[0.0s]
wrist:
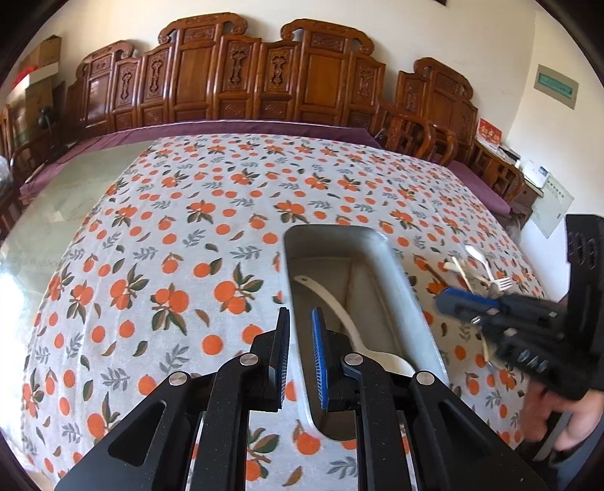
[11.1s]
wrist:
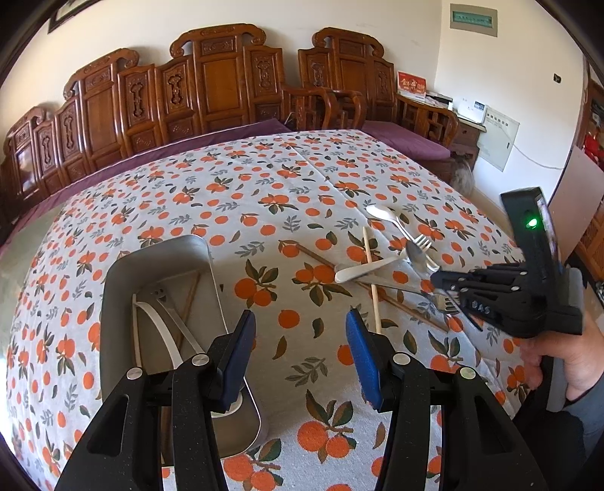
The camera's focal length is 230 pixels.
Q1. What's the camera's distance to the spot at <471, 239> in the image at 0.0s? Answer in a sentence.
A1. The distance from the camera to the spot at <471, 239> in the image at 0.0s comes out to 0.399 m.

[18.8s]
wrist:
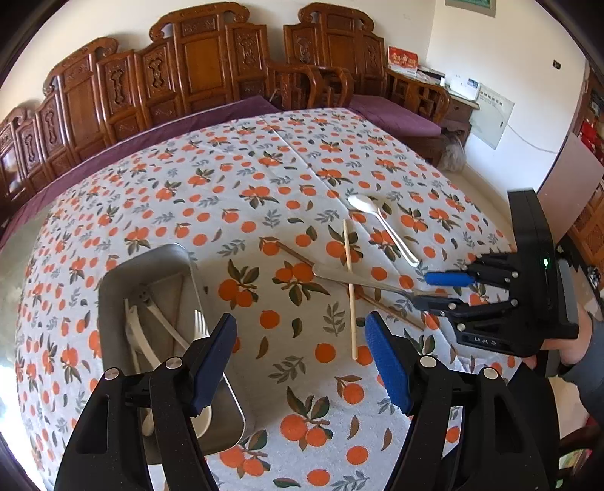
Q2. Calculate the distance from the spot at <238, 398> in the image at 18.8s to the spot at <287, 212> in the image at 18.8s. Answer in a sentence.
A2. A string stretched from the spot at <238, 398> in the image at 18.8s to the spot at <287, 212> in the image at 18.8s would measure 0.254 m.

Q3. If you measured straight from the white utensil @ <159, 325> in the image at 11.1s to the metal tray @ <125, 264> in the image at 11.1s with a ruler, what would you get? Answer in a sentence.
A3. The distance separating the white utensil @ <159, 325> in the image at 11.1s and the metal tray @ <125, 264> in the image at 11.1s is roughly 0.083 m.

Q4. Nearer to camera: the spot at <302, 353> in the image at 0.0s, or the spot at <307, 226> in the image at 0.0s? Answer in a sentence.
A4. For the spot at <302, 353> in the image at 0.0s versus the spot at <307, 226> in the image at 0.0s, closer to the camera is the spot at <302, 353> in the image at 0.0s.

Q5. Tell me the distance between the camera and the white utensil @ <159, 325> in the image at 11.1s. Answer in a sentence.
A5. In camera coordinates, the white utensil @ <159, 325> in the image at 11.1s has a depth of 0.187 m.

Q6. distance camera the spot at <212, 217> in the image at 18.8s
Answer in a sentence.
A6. Looking through the camera, the spot at <212, 217> in the image at 18.8s is about 0.324 m away.

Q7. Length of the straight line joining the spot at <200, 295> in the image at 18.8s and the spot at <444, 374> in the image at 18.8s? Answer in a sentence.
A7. A string stretched from the spot at <200, 295> in the image at 18.8s to the spot at <444, 374> in the image at 18.8s would measure 0.205 m.

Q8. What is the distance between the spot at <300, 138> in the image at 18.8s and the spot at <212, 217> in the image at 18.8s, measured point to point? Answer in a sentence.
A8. Taking depth into account, the spot at <300, 138> in the image at 18.8s and the spot at <212, 217> in the image at 18.8s are 0.301 m apart.

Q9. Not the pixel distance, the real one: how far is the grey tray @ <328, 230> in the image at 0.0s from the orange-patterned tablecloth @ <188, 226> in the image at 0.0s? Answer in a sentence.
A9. The distance of the grey tray @ <328, 230> in the image at 0.0s from the orange-patterned tablecloth @ <188, 226> in the image at 0.0s is about 0.195 m.

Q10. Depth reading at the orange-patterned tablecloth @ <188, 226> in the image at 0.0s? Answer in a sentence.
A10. The range from the camera to the orange-patterned tablecloth @ <188, 226> in the image at 0.0s is 0.300 m.

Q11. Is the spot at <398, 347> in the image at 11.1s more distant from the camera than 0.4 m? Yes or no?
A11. No

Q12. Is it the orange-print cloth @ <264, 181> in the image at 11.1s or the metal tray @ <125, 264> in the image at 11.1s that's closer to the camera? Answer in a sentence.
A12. Of the orange-print cloth @ <264, 181> in the image at 11.1s and the metal tray @ <125, 264> in the image at 11.1s, the one in front from the camera's view is the metal tray.

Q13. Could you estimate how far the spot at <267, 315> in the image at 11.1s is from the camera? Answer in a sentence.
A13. The image puts the spot at <267, 315> in the image at 11.1s at a depth of 0.225 m.

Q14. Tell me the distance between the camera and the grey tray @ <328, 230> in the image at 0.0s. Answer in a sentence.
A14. From where the picture was taken, the grey tray @ <328, 230> in the image at 0.0s is about 0.262 m away.

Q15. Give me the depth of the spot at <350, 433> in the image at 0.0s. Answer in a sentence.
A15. The spot at <350, 433> in the image at 0.0s sits 0.158 m from the camera.

